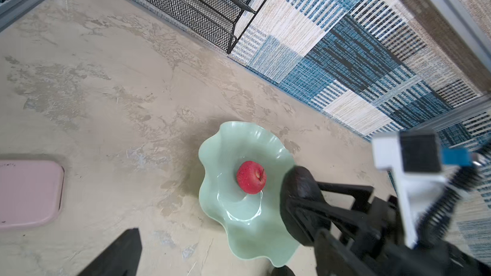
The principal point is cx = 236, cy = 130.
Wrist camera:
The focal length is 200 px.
Starting at the gripper's fingertips, how far do you go along each camera axis (x right, y down, z forward) to get to the red apple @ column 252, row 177? Answer in millimetres as x, y, z.
46, 35, 265
